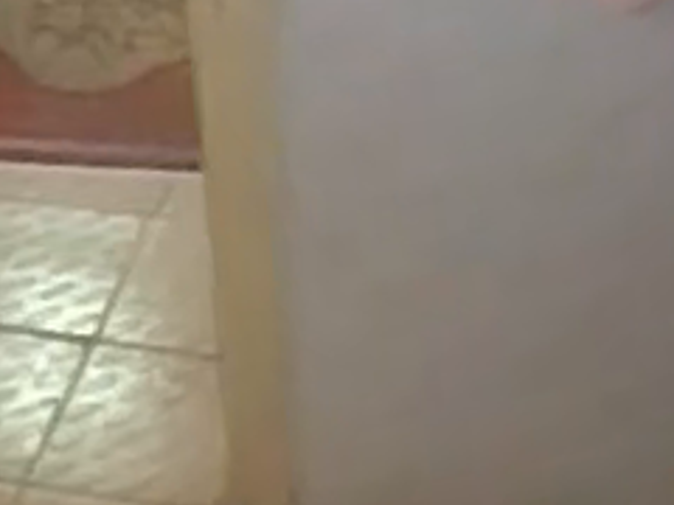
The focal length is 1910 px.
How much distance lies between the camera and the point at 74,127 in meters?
2.04

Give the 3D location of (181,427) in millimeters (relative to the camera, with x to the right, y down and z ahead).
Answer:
(-140, 158, 1739)

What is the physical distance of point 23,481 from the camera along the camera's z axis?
1.70 m

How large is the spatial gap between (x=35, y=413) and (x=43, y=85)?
47.4 centimetres

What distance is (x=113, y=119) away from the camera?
6.673 ft

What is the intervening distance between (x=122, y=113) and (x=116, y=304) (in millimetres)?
362

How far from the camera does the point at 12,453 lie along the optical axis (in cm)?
170.5

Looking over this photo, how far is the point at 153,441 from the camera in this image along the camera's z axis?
5.753ft

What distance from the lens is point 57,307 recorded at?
5.840 feet

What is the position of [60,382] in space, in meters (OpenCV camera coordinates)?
(-0.244, 0.116, 1.712)

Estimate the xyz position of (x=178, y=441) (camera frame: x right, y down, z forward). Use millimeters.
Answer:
(-143, 171, 1742)

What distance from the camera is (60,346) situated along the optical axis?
5.845 ft

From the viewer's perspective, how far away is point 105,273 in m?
1.77

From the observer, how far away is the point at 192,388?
1.72 metres
